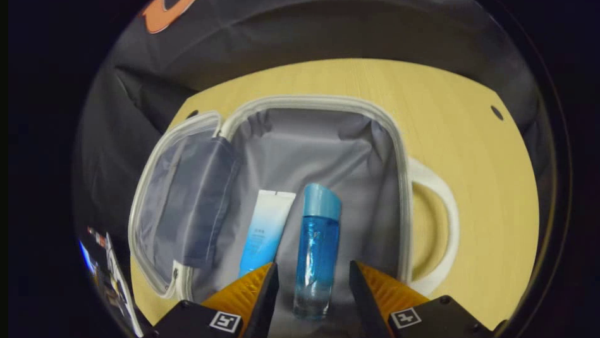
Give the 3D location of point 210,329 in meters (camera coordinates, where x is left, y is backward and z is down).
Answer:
(0.038, -0.052, 0.070)

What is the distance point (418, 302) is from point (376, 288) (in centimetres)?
2.8

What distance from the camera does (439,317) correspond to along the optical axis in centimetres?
5.0

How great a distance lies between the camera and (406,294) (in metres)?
0.081

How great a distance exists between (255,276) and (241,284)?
1.3cm

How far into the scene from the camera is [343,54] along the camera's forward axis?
1.740 ft

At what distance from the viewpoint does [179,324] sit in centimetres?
5.1

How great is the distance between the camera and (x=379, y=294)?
87 millimetres

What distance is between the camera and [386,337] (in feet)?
0.164

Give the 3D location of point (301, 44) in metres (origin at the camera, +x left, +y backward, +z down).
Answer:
(0.001, -0.519, -0.426)

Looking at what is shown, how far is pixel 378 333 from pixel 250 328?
57 millimetres

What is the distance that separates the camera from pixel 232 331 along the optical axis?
54mm

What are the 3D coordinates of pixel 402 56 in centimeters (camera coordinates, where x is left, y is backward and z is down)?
(-29.6, -48.8, -40.4)

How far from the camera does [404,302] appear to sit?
0.075m

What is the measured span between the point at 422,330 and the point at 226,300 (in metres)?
0.098

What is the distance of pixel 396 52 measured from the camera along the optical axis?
0.484m
